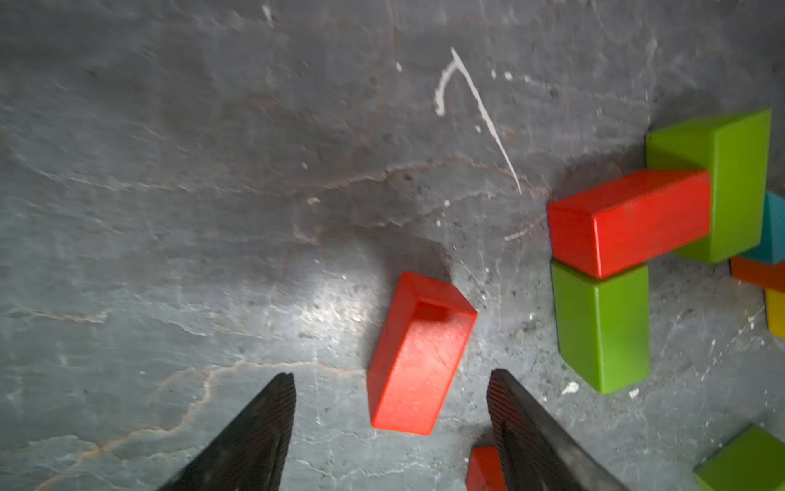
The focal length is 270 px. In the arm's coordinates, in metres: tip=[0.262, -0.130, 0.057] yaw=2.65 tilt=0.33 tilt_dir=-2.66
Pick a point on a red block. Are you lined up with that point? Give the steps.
Red block: pixel (431, 318)
Going straight down, the gripper lands at: (378, 339)
Gap right in the picture ≈ 0.020 m
Gap up in the picture ≈ 0.016 m
Picture right, in the arm's axes = (cos(yaw), sin(yaw)) = (cos(2.65), sin(2.65)) = (-0.882, 0.472)
Picture up, in the arm's axes = (-sin(yaw), cos(yaw)) = (-0.472, -0.882)
Move = gap right * picture right + gap up * picture up = 0.020 * (-0.882, 0.472) + 0.016 * (-0.472, -0.882) = (-0.025, -0.005) m
Goal = tip + move = (0.262, -0.130) + (-0.025, -0.005) = (0.237, -0.135) m
Distance to move = sqrt((-0.025)^2 + (-0.005)^2) = 0.025 m
Lined up (within 0.02 m)? 0.025 >= 0.02, so no
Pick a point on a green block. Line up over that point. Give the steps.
Green block: pixel (601, 307)
Going straight down, the gripper lands at: (378, 339)
Gap right in the picture ≈ 0.100 m
Gap up in the picture ≈ 0.014 m
Picture right, in the arm's axes = (cos(yaw), sin(yaw)) = (cos(2.65), sin(2.65)) = (-0.882, 0.472)
Picture up, in the arm's axes = (-sin(yaw), cos(yaw)) = (-0.472, -0.882)
Move = gap right * picture right + gap up * picture up = 0.100 * (-0.882, 0.472) + 0.014 * (-0.472, -0.882) = (-0.095, 0.035) m
Goal = tip + move = (0.262, -0.130) + (-0.095, 0.035) = (0.167, -0.095) m
Distance to move = sqrt((-0.095)^2 + 0.035^2) = 0.101 m
Lined up before the move (within 0.02 m)? 0.101 >= 0.02, so no
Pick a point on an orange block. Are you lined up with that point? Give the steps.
Orange block: pixel (486, 476)
Going straight down, the gripper lands at: (378, 339)
Gap right in the picture ≈ 0.061 m
Gap up in the picture ≈ -0.088 m
Picture right, in the arm's axes = (cos(yaw), sin(yaw)) = (cos(2.65), sin(2.65)) = (-0.882, 0.472)
Picture up, in the arm's axes = (-sin(yaw), cos(yaw)) = (-0.472, -0.882)
Move = gap right * picture right + gap up * picture up = 0.061 * (-0.882, 0.472) + (-0.088) * (-0.472, -0.882) = (-0.012, 0.106) m
Goal = tip + move = (0.262, -0.130) + (-0.012, 0.106) = (0.250, -0.024) m
Distance to move = sqrt((-0.012)^2 + 0.106^2) = 0.107 m
Lined up (within 0.02 m)? 0.107 >= 0.02, so no
